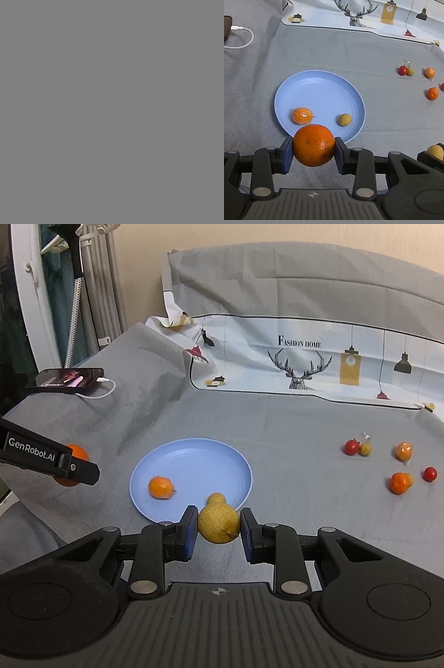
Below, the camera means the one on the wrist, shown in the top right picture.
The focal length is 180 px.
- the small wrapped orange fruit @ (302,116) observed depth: 13.4 inches
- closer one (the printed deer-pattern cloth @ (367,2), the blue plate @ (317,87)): the blue plate
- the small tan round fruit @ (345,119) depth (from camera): 14.6 inches
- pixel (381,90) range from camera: 18.7 inches
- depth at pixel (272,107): 14.0 inches
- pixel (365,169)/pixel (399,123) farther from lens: pixel (399,123)
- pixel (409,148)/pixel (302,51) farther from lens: pixel (302,51)
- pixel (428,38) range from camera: 27.3 inches
